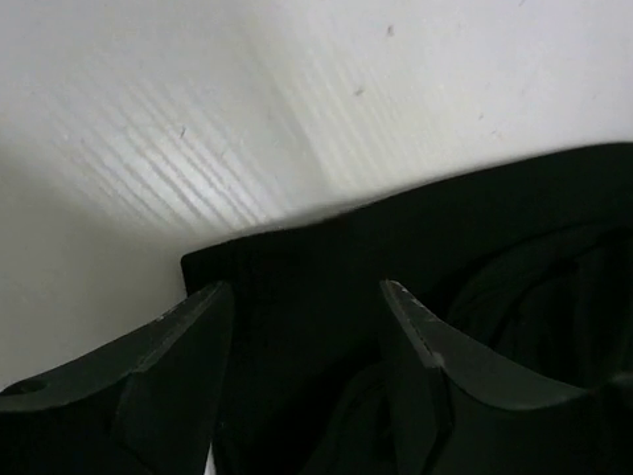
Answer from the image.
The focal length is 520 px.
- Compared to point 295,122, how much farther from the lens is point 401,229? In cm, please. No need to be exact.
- 3 cm
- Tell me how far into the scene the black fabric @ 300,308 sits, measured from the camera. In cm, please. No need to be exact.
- 17 cm
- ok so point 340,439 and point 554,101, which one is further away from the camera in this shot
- point 554,101
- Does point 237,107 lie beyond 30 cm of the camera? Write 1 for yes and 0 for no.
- 0
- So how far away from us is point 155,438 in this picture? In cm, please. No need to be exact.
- 9 cm
